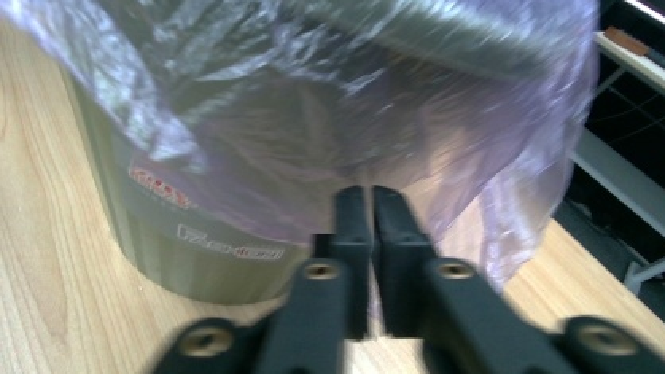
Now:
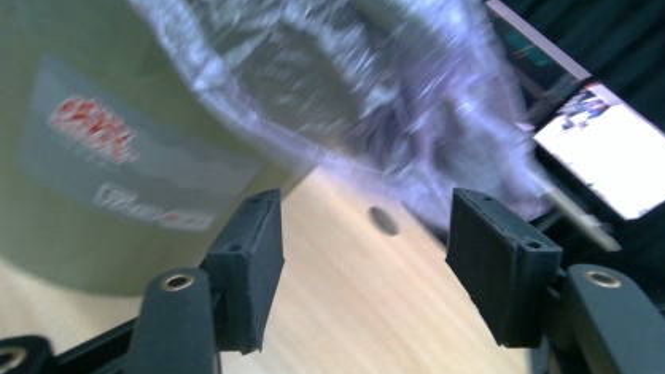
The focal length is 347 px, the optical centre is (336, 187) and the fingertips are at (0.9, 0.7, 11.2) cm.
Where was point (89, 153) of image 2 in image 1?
[162, 199]
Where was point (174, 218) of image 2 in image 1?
[245, 252]
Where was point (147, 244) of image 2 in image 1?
[230, 268]
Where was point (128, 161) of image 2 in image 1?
[191, 208]
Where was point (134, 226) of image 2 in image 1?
[215, 256]
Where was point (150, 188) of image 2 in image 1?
[215, 229]
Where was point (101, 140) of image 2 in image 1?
[166, 190]
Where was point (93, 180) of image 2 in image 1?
[171, 220]
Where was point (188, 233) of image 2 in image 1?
[263, 261]
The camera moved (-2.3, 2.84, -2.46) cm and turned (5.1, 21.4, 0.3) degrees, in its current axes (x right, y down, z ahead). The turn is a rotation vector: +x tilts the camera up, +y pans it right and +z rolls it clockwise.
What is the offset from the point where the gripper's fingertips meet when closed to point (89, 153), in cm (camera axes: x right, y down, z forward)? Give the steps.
Same point in image 1: (162, 199)
Lens distortion: small
Corrected for the turn = (162, 199) rotated by (-5.1, -21.4, -0.3) degrees = (-53, 242)
Shift in x = -53 - 89 = -142 px
Pixels from centre = -53 - 336 = -389 px
Depth = (focal length * move right - pixels from centre * move ahead) / shift = (347 * (-2.3) - (-389) * (-2.46)) / (-142) = (-798.1 - 956.94) / (-142) = -1755.04 / (-142) = 12.4 cm
Right of the camera = (x - centre x) * depth / focal length = (89 - 336) * 12.4 / 347 = -8.8 cm
Down from the camera = (y - centre y) * depth / focal length = (153 - 187) * 12.4 / 347 = -1.2 cm
From the fingertips = (right, down, depth) - fingertips = (-8.8, -1.2, 12.4) - (0.9, 0.7, 11.2) = (-9.7, -1.9, 1.2) cm
Between the fingers? no
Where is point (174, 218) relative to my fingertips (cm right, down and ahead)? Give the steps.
Same point in image 1: (245, 252)
Lens distortion: small
Corrected for the turn = (245, 252) rotated by (-5.1, -21.4, -0.3) degrees = (79, 302)
Shift in x = 79 - 174 = -95 px
Pixels from centre = 79 - 336 = -257 px
Depth = (focal length * move right - pixels from centre * move ahead) / shift = (347 * (-2.3) - (-257) * (-2.46)) / (-95) = (-798.1 - 632.22) / (-95) = -1430.32 / (-95) = 15.1 cm
Right of the camera = (x - centre x) * depth / focal length = (174 - 336) * 15.1 / 347 = -7.0 cm
Down from the camera = (y - centre y) * depth / focal length = (218 - 187) * 15.1 / 347 = 1.3 cm
From the fingertips = (right, down, depth) - fingertips = (-7.0, 1.3, 15.1) - (0.9, 0.7, 11.2) = (-7.9, 0.6, 3.9) cm
Between the fingers? no
